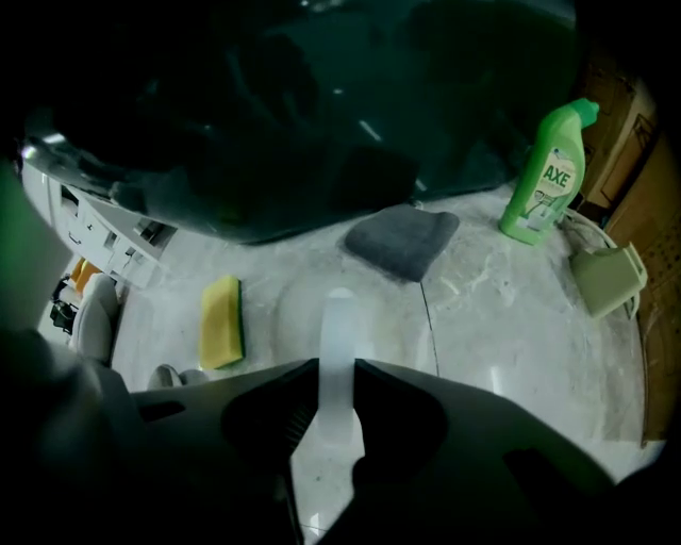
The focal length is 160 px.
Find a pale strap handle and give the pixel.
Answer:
(337, 352)

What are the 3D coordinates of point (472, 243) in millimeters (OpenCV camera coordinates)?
(206, -52, 208)

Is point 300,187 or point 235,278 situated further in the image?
point 235,278

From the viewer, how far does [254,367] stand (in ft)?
0.606

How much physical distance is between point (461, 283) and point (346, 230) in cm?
19.6

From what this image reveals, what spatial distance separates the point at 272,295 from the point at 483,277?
0.307 m

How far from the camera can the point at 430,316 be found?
0.179 meters

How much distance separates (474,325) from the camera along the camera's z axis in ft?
0.518

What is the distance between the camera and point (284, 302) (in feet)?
0.735

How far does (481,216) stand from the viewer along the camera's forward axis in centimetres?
22.6

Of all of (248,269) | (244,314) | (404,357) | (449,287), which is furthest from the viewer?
(248,269)

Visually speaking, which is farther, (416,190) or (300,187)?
(416,190)

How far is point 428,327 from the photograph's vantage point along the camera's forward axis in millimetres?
173

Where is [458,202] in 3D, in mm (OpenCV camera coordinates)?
(223, -140, 252)

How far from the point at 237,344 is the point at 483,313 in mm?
319

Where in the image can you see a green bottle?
(548, 174)

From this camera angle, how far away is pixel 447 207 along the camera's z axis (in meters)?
0.252

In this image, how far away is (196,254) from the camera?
0.344m

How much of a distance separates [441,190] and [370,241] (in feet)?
0.575

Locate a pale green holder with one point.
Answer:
[607, 280]
